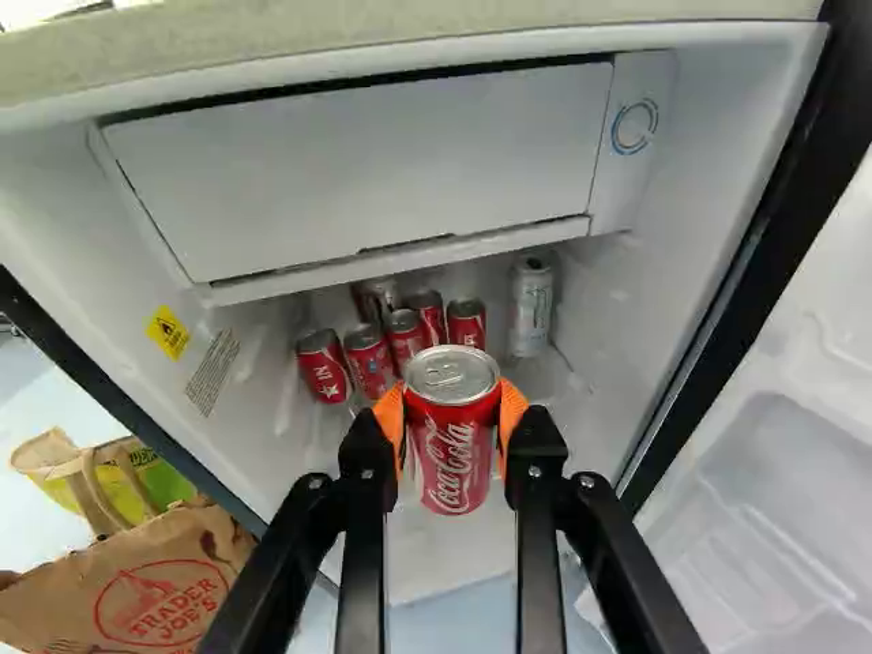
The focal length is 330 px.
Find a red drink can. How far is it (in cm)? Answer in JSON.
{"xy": [468, 323], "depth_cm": 45.4}
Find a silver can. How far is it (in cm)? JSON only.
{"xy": [532, 271], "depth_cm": 42.8}
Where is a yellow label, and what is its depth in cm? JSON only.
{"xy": [165, 330], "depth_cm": 22.4}
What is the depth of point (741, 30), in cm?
15.1
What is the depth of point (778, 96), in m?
0.18
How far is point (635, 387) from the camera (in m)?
0.37
